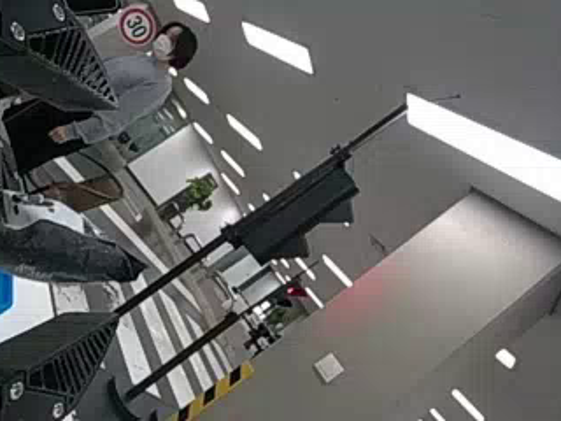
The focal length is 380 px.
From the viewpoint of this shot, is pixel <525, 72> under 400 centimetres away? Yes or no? yes
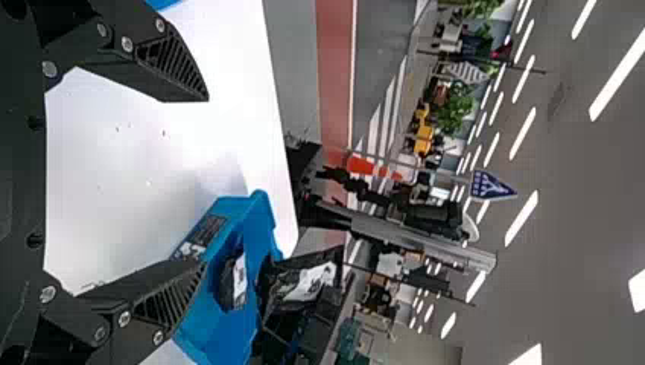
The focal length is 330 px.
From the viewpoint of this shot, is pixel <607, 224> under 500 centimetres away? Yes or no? yes
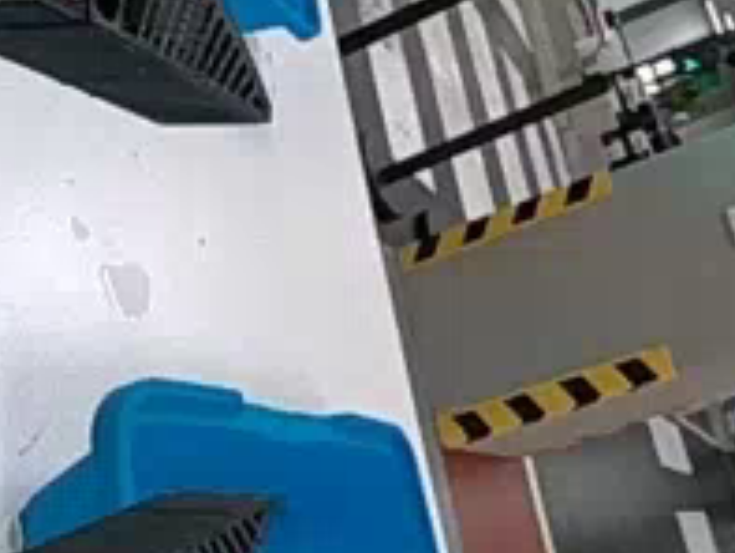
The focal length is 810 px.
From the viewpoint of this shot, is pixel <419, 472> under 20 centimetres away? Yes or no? no
